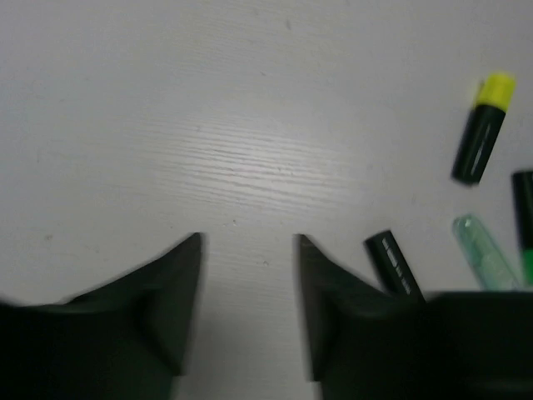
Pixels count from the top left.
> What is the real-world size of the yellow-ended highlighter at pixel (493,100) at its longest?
I make the yellow-ended highlighter at pixel (493,100) about 10.9 centimetres.
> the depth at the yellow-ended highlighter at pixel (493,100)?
Close to 29.0 centimetres.
